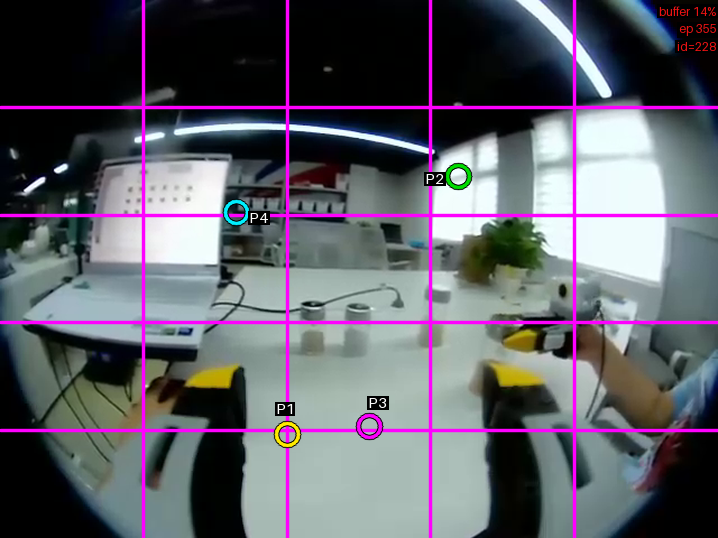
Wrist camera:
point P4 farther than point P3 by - 431 cm.
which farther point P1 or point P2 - Point P2.
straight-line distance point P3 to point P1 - 10 cm.
